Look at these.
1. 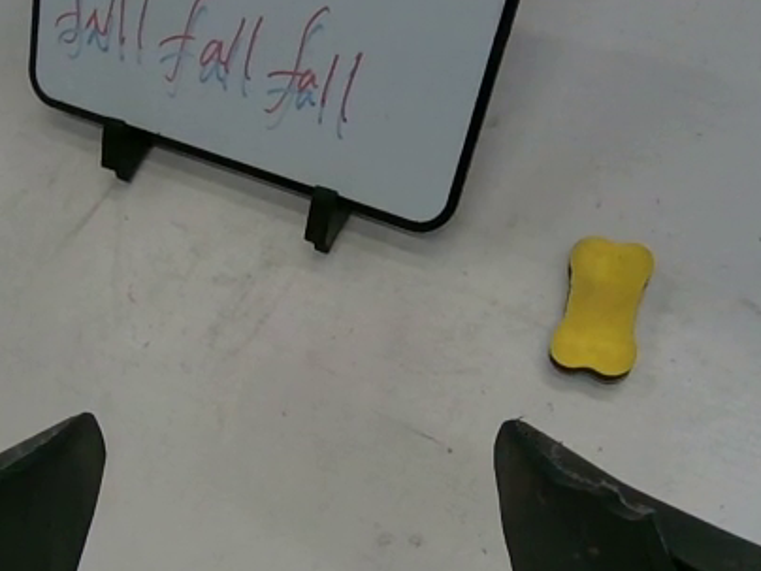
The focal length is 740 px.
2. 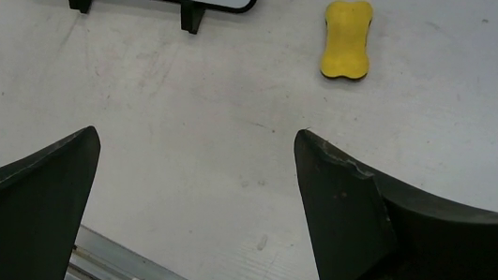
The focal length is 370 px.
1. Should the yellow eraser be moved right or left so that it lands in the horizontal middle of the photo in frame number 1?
Left.
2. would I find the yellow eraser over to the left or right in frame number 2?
Right.
